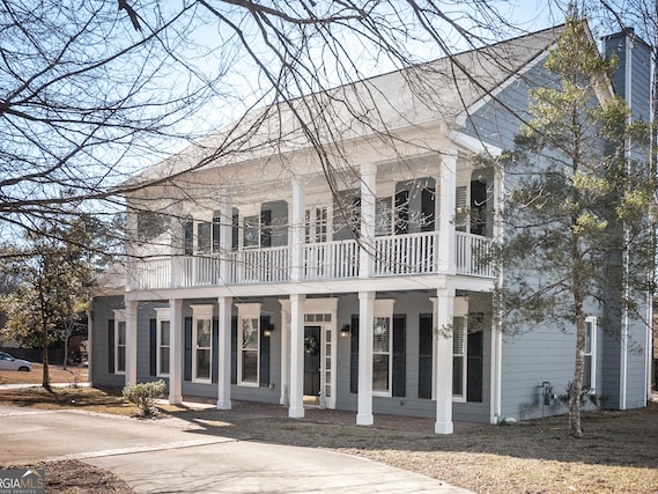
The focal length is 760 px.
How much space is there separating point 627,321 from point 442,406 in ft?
27.0

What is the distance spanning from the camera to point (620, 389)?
19.3m

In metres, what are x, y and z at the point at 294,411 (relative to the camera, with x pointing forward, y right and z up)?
(16.22, -0.74, -3.48)

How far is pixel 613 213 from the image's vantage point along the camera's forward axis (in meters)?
12.9

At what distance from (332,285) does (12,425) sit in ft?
22.2

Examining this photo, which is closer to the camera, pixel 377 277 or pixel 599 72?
pixel 599 72

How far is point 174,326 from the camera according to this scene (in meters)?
19.5

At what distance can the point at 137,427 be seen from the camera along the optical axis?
1452 cm

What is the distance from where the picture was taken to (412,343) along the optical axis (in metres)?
17.3

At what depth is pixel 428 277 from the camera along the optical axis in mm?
13910

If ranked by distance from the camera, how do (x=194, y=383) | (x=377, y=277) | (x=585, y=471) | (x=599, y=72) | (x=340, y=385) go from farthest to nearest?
1. (x=194, y=383)
2. (x=340, y=385)
3. (x=377, y=277)
4. (x=599, y=72)
5. (x=585, y=471)

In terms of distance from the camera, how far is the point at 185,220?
7.22 m

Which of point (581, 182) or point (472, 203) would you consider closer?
point (581, 182)

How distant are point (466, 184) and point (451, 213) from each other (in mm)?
2908

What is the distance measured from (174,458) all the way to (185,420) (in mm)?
5320

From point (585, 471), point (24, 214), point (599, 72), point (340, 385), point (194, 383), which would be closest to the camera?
point (24, 214)

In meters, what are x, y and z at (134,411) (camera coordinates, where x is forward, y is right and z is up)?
(17.49, -4.43, -3.74)

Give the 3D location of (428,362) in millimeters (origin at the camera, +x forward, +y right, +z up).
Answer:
(16873, 2201, -2559)

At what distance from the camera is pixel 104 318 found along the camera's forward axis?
2634cm

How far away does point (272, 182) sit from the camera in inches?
319

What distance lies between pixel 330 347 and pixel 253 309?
279cm

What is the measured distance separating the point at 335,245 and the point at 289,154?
2293 mm
